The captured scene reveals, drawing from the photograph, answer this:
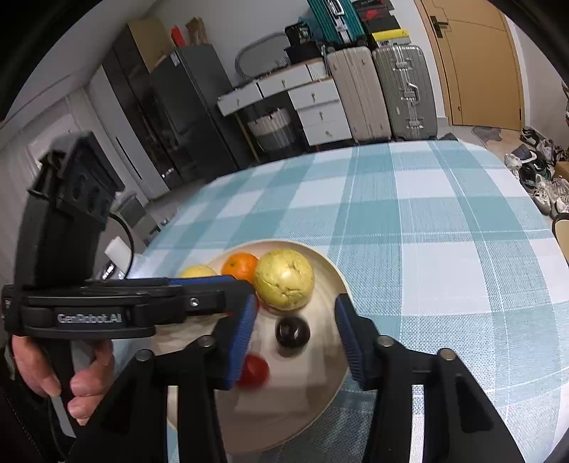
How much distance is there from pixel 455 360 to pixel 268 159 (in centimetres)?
192.6

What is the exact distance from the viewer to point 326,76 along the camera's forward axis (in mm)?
1161

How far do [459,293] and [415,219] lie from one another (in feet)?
0.318

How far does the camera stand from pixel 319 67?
3.673ft

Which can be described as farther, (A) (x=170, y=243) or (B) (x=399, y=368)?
(A) (x=170, y=243)

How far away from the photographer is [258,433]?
10.7cm

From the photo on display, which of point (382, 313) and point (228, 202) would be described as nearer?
point (382, 313)

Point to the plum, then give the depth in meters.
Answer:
[292,333], 0.143 meters

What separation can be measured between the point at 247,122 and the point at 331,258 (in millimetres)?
1957

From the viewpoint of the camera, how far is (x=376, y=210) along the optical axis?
238 mm

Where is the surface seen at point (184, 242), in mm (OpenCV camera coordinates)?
(-200, -9, 362)

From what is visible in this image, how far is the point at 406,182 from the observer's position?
0.256 meters

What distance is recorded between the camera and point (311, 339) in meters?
0.153

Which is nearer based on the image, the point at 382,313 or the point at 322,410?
the point at 322,410

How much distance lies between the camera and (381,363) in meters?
0.070

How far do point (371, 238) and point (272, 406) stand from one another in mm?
176

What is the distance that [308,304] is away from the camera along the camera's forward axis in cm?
17.6

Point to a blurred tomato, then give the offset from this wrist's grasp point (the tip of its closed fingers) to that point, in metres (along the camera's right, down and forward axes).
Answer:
[254, 370], offset (-0.028, 0.045, -0.002)

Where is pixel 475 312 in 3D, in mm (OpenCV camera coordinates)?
(135, 49, 116)
